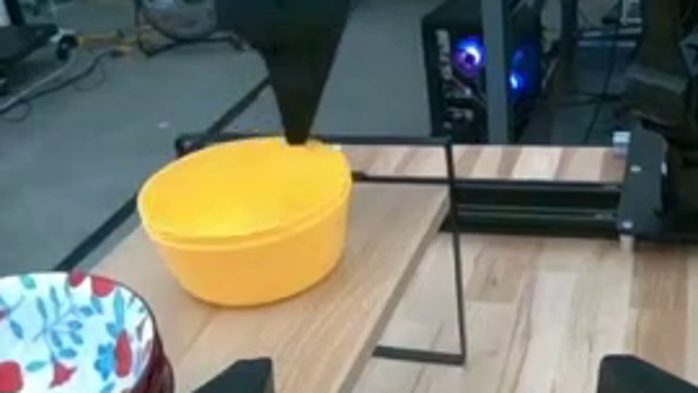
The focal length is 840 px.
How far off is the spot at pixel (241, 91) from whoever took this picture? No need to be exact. 372 cm
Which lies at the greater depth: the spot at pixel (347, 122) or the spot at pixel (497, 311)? the spot at pixel (347, 122)
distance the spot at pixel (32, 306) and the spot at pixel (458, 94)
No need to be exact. 247 cm
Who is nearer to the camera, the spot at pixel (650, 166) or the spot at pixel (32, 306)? the spot at pixel (32, 306)
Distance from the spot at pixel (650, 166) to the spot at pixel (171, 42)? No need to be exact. 401 cm
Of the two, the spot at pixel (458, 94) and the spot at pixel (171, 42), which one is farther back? the spot at pixel (171, 42)
